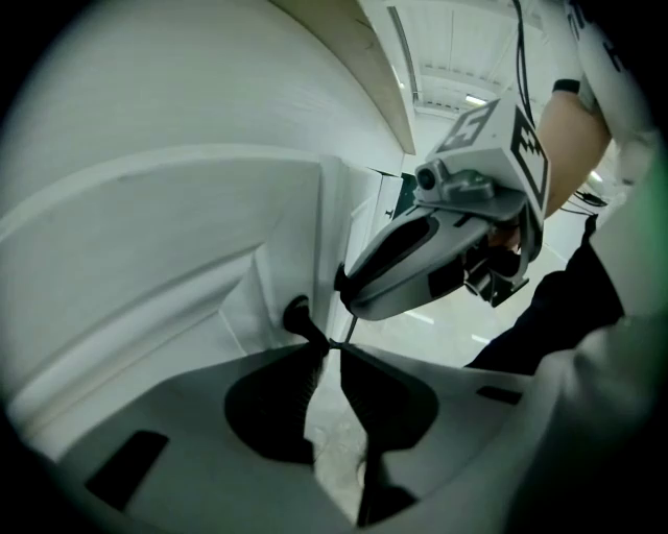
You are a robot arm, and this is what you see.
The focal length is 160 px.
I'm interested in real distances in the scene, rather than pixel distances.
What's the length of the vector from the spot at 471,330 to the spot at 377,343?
Looks like 25.2 inches.
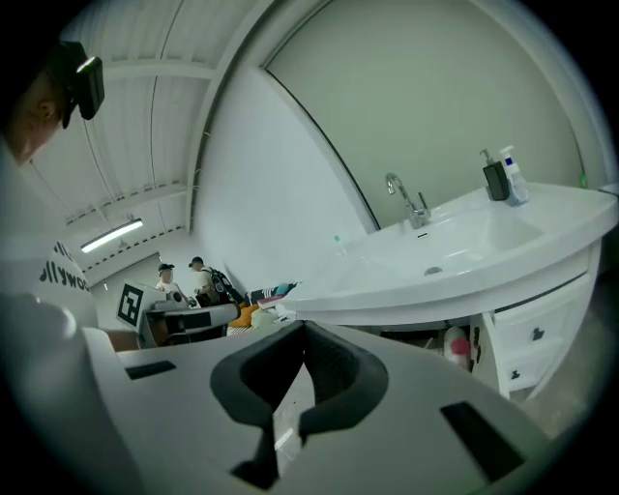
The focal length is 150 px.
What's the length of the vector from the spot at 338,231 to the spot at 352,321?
Looks like 22.4 inches.
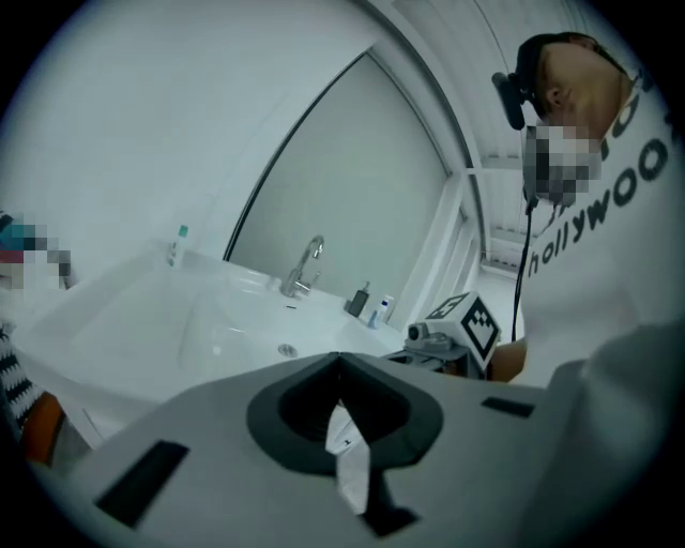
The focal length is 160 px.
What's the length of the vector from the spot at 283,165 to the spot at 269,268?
Looks like 20.1 inches.
